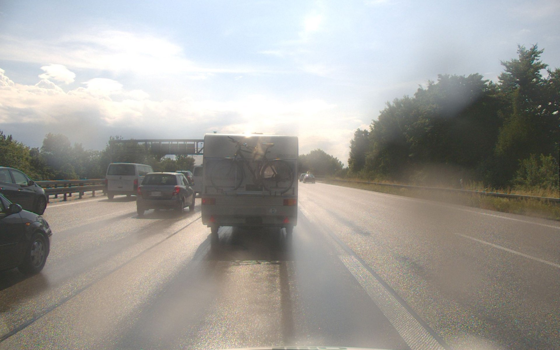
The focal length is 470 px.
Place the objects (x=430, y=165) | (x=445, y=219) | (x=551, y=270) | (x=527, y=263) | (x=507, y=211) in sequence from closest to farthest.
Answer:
(x=551, y=270) → (x=527, y=263) → (x=445, y=219) → (x=507, y=211) → (x=430, y=165)

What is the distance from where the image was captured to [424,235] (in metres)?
11.9

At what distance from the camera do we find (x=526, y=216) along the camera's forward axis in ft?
59.0

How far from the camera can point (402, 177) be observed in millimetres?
47869

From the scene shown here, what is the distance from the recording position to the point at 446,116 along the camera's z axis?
3732 centimetres

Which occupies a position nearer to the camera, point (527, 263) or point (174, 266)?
point (174, 266)

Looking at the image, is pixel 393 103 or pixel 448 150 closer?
pixel 448 150

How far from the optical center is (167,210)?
16446mm

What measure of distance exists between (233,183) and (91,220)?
6.68m

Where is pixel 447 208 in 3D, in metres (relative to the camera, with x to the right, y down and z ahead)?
(7.63, 1.61, 22.04)

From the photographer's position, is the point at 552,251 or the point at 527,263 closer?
the point at 527,263

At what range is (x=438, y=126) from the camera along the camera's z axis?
37.0m

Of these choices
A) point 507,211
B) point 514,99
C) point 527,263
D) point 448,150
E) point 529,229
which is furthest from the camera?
point 448,150

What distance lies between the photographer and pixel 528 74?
3037cm

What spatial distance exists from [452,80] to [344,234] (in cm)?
2739

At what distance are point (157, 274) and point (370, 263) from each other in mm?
3518

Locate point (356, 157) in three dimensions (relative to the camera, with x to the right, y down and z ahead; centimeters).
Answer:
(1188, -227, 7775)

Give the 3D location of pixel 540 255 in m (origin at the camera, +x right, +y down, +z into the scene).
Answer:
(4.95, 1.54, 9.10)

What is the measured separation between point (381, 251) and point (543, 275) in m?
2.86

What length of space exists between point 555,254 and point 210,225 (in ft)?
23.1

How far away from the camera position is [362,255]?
8864mm

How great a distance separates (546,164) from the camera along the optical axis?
25325 mm

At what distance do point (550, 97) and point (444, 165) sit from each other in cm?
1084
